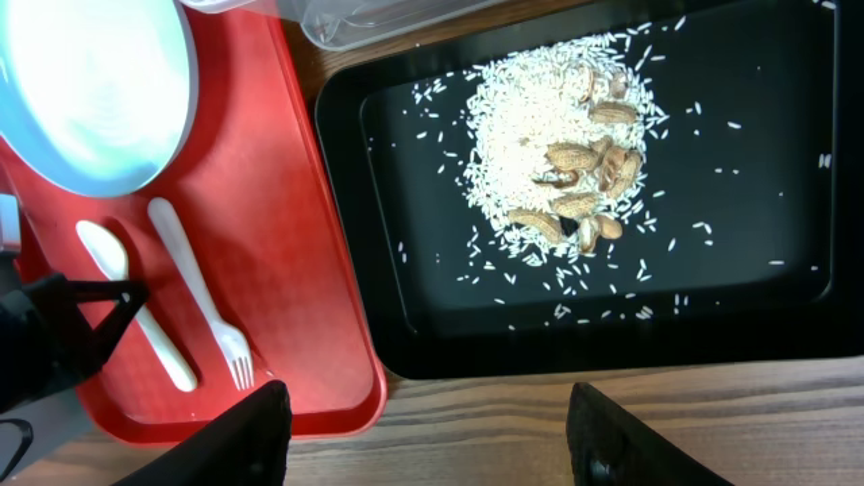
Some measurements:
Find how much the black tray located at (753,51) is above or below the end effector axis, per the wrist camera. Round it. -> 3in up
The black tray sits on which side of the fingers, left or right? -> Right
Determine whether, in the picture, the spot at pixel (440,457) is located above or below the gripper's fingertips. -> Below
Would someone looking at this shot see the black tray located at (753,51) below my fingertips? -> No
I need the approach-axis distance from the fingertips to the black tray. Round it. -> ~7in
